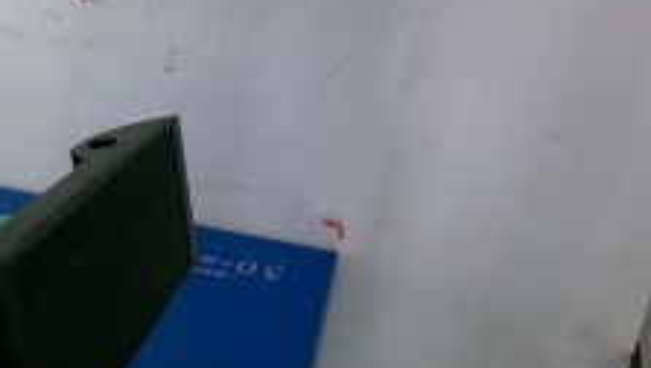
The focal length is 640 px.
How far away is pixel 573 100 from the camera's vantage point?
0.806 feet

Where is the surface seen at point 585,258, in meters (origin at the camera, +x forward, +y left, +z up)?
(0.268, -0.114, -0.033)

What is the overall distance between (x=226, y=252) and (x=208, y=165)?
0.038 m

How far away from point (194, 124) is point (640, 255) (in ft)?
0.653

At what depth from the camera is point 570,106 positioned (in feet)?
0.809

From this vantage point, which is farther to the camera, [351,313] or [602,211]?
[351,313]

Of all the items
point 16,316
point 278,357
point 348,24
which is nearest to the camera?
point 16,316

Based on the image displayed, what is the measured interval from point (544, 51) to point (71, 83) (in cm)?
18.9

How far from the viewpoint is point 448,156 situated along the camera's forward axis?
260 millimetres

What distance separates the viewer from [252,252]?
0.264 meters

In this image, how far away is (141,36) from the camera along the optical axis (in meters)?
0.258

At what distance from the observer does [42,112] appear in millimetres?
274

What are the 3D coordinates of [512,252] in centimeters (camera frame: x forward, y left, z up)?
(27.1, -8.2, -3.0)

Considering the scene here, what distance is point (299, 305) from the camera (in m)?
0.237

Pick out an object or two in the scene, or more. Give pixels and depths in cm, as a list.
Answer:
- box (208, 357): 20.6 cm

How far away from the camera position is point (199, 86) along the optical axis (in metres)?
0.262

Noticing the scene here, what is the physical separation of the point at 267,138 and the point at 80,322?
0.626ft
